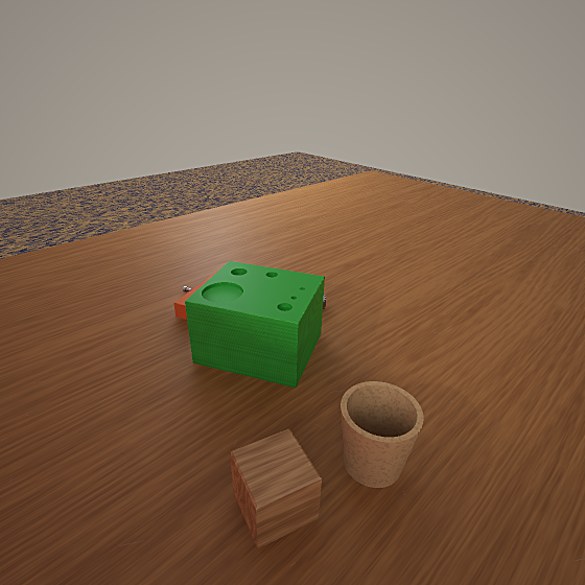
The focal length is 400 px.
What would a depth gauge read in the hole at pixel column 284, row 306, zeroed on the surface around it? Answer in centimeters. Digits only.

0.5

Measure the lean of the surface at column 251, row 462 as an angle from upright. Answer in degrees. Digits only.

90

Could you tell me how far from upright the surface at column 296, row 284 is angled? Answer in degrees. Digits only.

89

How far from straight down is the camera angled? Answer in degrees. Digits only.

60

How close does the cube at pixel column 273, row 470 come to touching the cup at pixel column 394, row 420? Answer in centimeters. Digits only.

3.4

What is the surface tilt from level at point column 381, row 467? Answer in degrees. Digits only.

83

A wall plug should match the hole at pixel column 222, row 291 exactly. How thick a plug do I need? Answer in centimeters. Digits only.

4.1

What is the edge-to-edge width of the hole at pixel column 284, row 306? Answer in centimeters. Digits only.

1.4

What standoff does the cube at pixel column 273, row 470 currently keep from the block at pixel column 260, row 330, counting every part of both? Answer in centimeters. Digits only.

9.0

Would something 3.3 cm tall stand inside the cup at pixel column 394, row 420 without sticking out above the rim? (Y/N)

Y

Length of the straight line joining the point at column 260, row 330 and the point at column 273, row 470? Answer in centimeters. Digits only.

13.9

